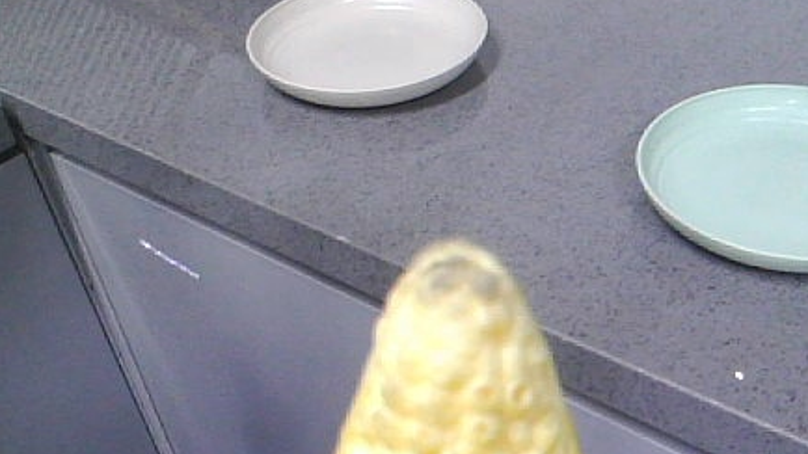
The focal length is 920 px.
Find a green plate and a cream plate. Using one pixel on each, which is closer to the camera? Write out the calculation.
Green plate: pixel (781, 177), depth: about 62.7 cm
Cream plate: pixel (380, 40), depth: about 80.0 cm
Comparison: 62.7 < 80.0
Closer: green plate
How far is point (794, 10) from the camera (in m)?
0.816
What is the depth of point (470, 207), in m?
0.631
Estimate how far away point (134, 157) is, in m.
0.713
